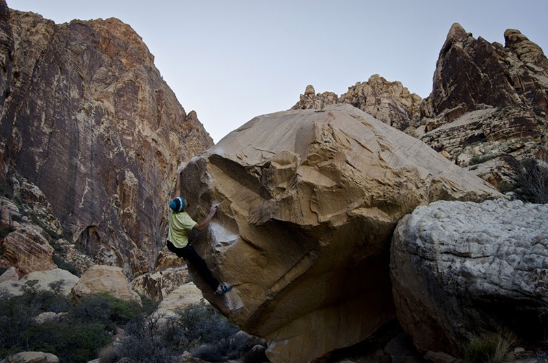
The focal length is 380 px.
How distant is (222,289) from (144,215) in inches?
1793

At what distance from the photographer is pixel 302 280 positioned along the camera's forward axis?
6109 mm

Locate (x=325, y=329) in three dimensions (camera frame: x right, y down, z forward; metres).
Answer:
(0.92, 2.64, 6.80)

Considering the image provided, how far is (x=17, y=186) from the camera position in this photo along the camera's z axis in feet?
114

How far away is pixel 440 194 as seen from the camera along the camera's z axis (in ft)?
21.0

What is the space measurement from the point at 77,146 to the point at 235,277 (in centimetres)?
4302

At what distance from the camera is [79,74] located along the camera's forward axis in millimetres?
48719

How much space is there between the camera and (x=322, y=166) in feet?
18.4

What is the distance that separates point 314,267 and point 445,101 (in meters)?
26.9

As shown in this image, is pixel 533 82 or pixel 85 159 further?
pixel 85 159

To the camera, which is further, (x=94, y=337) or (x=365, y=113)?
(x=94, y=337)

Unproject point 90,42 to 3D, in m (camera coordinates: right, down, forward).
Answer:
(-27.92, -21.16, 58.03)

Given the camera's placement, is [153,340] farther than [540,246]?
Yes

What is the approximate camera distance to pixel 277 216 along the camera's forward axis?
18.3 ft

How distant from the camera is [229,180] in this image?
6527 millimetres

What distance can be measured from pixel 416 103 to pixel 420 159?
47599 millimetres

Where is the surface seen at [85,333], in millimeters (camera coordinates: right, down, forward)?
(-5707, 4605, 11602)

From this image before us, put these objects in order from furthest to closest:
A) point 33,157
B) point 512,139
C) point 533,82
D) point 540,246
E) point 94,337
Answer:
1. point 33,157
2. point 533,82
3. point 512,139
4. point 94,337
5. point 540,246

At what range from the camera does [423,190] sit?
20.0 feet

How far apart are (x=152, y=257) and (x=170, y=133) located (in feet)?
68.1

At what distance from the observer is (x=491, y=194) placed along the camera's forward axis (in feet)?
22.6

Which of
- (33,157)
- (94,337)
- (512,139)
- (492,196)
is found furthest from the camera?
(33,157)

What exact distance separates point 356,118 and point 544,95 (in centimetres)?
2252
